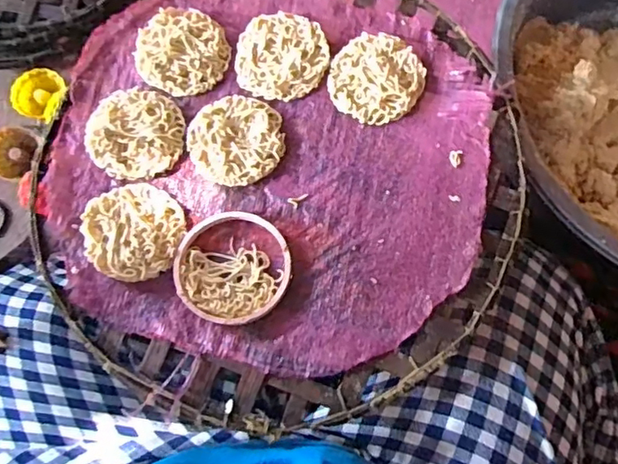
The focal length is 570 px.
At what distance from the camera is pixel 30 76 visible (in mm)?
700

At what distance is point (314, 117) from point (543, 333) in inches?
10.28

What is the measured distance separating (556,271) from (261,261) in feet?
0.873

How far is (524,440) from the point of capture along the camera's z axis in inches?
16.78

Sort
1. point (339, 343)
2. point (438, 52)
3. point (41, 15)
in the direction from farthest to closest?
point (41, 15), point (438, 52), point (339, 343)

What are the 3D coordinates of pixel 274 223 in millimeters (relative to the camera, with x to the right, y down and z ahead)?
(-28, -7, 454)

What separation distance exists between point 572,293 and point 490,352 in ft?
0.359

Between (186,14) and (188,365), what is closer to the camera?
(188,365)

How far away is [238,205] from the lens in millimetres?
462

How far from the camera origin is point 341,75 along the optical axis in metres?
0.469

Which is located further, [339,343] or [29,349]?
[29,349]

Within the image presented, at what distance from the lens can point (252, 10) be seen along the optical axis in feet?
1.626

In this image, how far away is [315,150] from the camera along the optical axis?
465 mm

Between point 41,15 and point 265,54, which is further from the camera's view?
point 41,15

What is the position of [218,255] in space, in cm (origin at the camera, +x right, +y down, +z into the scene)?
(-7.0, 1.8, 45.0)

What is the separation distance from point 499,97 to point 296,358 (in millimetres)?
268

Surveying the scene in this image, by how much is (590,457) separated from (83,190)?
484 millimetres

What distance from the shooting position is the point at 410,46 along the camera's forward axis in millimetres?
467

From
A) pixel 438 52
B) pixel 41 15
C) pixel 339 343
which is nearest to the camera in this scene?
pixel 339 343

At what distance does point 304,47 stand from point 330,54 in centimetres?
2.3

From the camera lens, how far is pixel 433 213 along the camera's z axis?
447 millimetres

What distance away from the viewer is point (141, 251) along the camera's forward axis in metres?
0.445

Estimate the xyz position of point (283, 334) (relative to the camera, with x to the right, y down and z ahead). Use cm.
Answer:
(-1.9, 7.7, 43.3)
